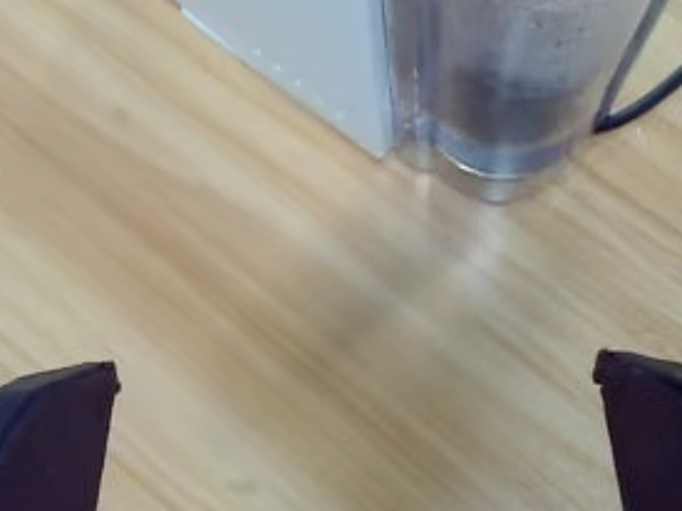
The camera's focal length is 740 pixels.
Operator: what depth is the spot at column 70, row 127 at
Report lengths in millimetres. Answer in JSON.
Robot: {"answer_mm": 373}
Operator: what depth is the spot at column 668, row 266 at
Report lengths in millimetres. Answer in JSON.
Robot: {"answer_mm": 322}
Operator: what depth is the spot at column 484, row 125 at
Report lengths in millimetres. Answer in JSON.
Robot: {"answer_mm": 281}
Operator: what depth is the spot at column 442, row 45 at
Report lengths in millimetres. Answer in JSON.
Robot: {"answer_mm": 244}
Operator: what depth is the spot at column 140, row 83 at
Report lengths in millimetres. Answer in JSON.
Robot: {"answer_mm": 376}
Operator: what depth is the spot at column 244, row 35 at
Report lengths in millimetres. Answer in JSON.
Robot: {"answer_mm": 346}
